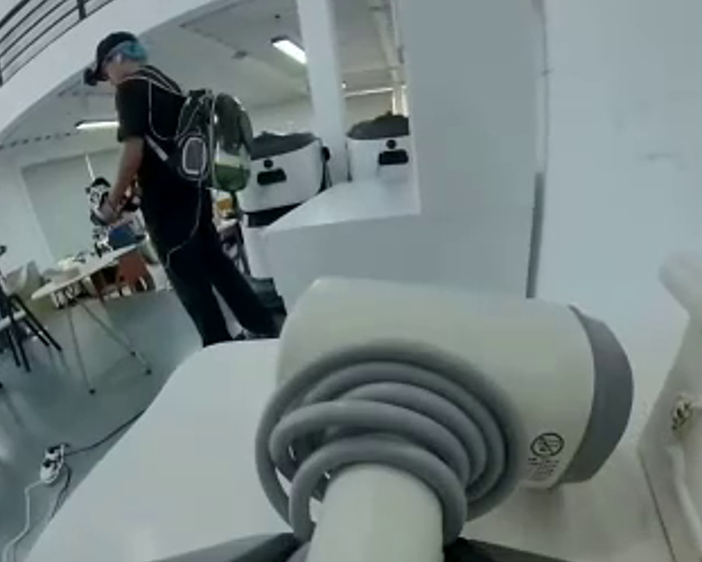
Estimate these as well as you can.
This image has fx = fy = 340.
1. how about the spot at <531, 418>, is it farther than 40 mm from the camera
Yes.
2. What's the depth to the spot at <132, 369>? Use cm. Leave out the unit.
192.4
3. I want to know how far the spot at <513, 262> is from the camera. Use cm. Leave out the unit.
76.2
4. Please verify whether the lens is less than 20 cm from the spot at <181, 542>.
Yes.
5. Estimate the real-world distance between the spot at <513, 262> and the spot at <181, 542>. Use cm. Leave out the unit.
80.9
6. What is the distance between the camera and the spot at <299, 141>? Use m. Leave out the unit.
2.121
